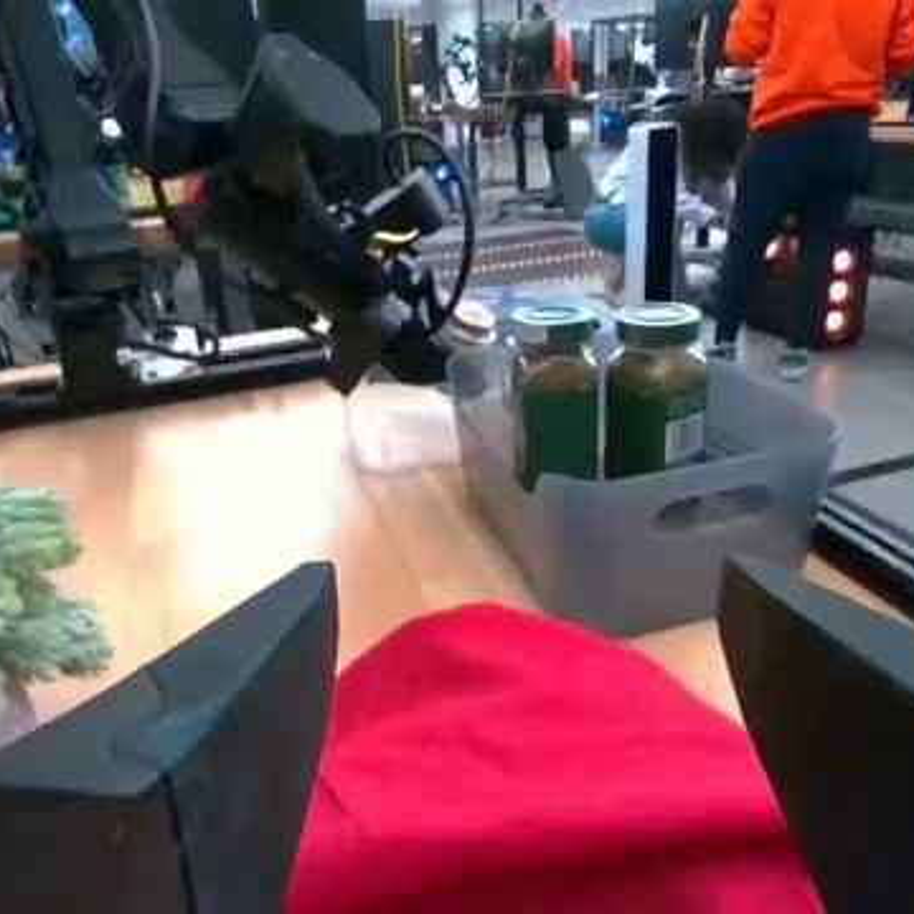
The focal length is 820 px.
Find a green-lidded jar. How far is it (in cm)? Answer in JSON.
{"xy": [656, 366], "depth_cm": 44.3}
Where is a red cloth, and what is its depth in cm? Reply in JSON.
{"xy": [544, 788], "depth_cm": 22.5}
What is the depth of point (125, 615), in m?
0.41
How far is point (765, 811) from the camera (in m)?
0.20
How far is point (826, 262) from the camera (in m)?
3.27
